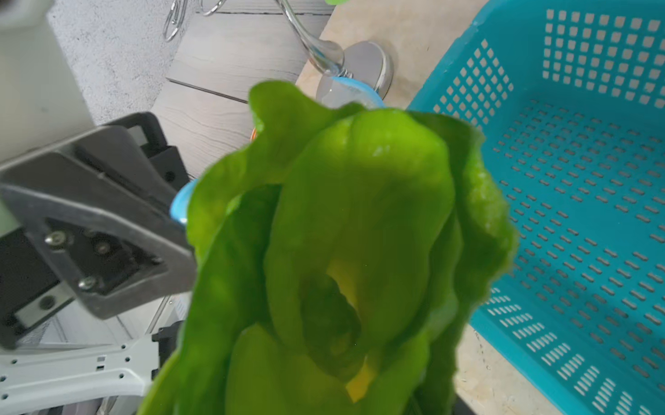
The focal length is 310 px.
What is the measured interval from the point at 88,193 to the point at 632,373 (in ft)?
1.231

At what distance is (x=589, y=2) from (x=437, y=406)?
1.079 ft

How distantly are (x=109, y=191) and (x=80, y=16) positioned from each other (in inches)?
21.48

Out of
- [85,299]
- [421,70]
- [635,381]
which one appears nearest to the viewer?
[85,299]

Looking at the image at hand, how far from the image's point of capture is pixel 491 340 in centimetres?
23.3

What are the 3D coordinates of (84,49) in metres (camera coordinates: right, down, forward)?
(-0.407, -0.242, 0.454)

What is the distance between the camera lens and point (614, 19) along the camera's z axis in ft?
0.845

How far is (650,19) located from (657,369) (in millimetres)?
243

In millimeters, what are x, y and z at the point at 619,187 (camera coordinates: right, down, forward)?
(255, -18, 298)

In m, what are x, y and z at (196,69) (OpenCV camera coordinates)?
(-0.272, -0.255, 0.572)

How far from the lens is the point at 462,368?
332 millimetres

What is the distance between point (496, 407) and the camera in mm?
308

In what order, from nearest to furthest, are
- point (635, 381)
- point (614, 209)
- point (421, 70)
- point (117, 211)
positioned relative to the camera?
1. point (117, 211)
2. point (635, 381)
3. point (614, 209)
4. point (421, 70)

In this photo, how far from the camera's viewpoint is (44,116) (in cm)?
10.7

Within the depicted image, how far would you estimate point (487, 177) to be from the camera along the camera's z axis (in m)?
0.071

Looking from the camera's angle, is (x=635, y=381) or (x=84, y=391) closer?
(x=635, y=381)

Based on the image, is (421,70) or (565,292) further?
(421,70)

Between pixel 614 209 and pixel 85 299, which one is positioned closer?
pixel 85 299

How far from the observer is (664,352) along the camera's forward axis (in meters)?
0.258

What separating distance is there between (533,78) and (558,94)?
1.13 inches

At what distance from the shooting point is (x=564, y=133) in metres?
0.332

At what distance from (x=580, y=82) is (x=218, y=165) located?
37.5 centimetres

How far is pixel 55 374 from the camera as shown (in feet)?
1.057
